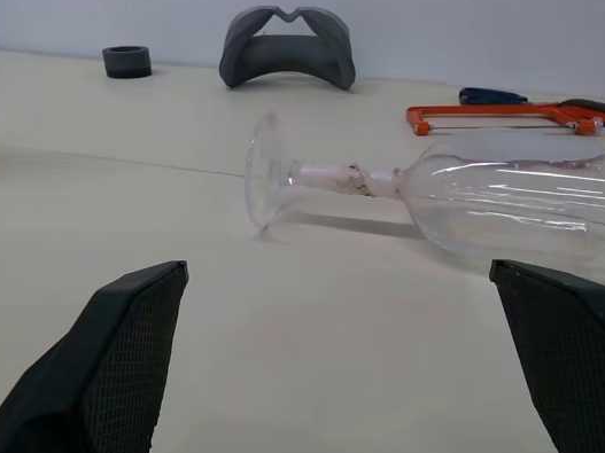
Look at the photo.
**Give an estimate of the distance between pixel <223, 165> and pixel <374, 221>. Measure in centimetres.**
The distance is about 13.9 centimetres.

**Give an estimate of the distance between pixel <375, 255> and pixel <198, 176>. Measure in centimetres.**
The distance is about 15.7 centimetres.

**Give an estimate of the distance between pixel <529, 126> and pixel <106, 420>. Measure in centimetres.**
The distance is about 50.3 centimetres.

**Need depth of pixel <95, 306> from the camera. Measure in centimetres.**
I'd estimate 7.0 centimetres.

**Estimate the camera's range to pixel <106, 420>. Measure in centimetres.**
Roughly 6.0 centimetres from the viewpoint.

